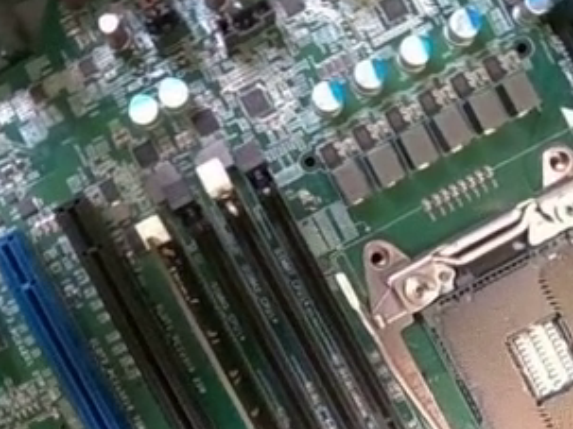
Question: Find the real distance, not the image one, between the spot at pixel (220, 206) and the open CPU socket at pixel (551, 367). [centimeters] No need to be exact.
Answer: approx. 10 cm

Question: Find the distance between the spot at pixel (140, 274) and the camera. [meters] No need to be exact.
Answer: approx. 0.21 m

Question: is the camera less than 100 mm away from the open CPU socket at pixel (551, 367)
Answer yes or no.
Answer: no

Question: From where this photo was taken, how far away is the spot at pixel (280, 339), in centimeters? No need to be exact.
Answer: approx. 21 cm

